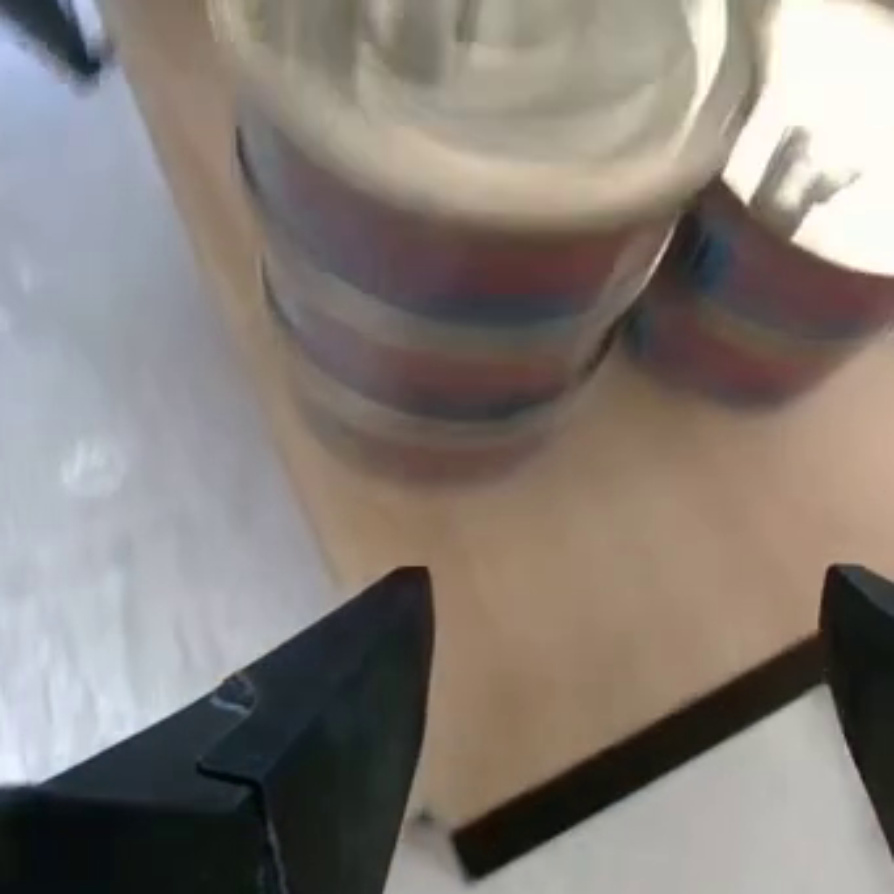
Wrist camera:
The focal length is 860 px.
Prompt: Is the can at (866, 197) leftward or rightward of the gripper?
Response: It's right for the can at (866, 197).

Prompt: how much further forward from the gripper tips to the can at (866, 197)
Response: Something like 4.1 inches.

